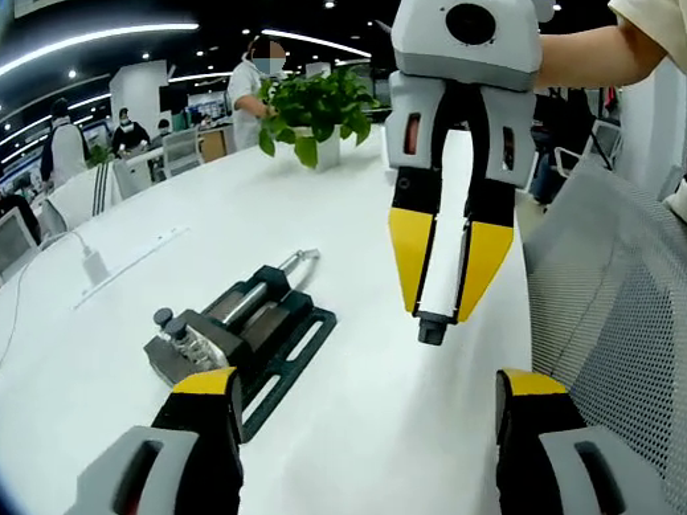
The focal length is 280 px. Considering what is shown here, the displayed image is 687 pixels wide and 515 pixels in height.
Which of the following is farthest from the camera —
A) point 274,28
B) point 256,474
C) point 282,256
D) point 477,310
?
point 274,28

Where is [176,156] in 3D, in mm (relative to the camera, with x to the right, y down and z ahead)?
(-1967, -1159, 2718)

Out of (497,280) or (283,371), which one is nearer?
(283,371)

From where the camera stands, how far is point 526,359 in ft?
0.622

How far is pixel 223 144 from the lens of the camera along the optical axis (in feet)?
13.259

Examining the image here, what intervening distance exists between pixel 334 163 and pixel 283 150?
48.1cm

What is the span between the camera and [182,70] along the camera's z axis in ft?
13.584

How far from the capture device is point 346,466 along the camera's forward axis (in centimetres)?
14.0

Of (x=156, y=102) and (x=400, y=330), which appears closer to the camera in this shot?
(x=400, y=330)

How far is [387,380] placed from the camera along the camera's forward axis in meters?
0.195

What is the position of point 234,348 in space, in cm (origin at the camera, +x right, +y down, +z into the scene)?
(-7.6, 6.3, 17.9)

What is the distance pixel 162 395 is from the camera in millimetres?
182

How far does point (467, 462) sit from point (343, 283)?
0.217m

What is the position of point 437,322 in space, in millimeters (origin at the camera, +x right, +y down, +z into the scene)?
(40, 28, 114)

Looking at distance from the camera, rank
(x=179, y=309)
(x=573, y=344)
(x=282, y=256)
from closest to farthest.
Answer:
(x=573, y=344), (x=179, y=309), (x=282, y=256)

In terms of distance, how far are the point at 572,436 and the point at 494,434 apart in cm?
12.1

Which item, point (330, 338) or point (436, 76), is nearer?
point (436, 76)

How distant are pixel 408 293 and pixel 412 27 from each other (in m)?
0.124

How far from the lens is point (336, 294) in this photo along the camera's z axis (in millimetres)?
290

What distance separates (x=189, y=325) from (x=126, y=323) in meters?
0.154

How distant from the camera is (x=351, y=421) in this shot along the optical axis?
16.8 cm

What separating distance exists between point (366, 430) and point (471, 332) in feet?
0.423

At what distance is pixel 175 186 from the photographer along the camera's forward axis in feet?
2.703
